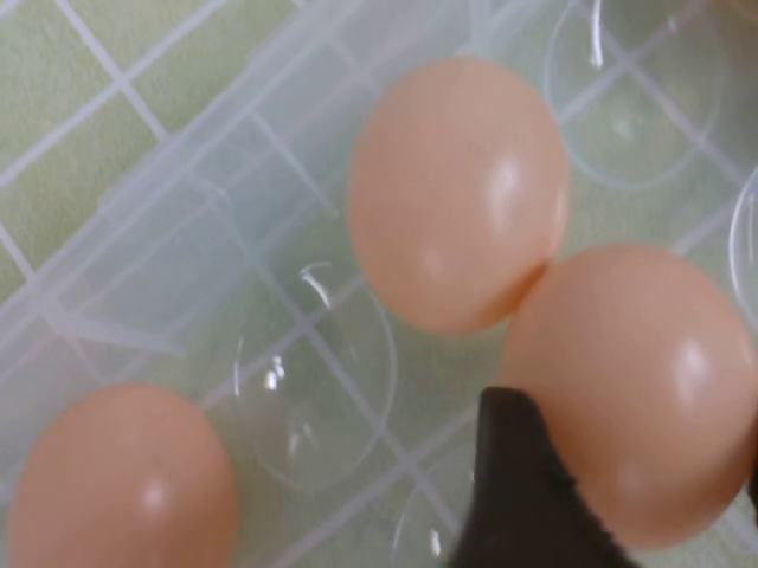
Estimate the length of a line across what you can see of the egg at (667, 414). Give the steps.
Physical size ≈ 4.7 cm
Edge pixels: (561, 262), (729, 503)
Size in the image = sqrt((729 - 561)^2 + (503 - 262)^2) = 294 px
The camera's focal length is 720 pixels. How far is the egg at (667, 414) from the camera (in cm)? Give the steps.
Distance from the camera = focal length * physical size / size in the image = 720 * 4.7 / 294 = 11.5 cm
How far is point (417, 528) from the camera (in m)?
0.171
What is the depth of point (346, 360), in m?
0.181
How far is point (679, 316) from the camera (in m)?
0.115
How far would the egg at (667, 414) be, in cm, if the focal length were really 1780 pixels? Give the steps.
Distance from the camera = focal length * physical size / size in the image = 1780 * 4.7 / 294 = 28.5 cm
